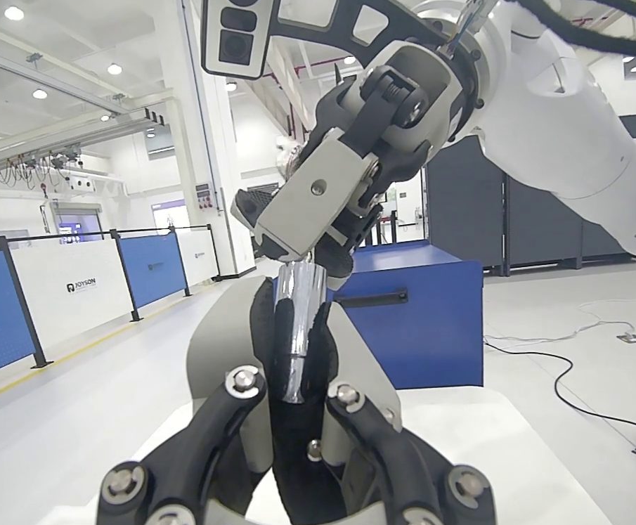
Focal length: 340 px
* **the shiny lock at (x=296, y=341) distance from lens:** 0.11 metres
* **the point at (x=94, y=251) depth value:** 3.72 metres
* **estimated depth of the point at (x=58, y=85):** 4.61 metres
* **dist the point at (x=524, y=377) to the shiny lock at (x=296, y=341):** 2.07 metres
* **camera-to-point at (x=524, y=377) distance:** 1.76 metres
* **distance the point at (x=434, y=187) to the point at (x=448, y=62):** 4.19 metres
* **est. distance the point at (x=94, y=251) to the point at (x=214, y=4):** 4.35 metres
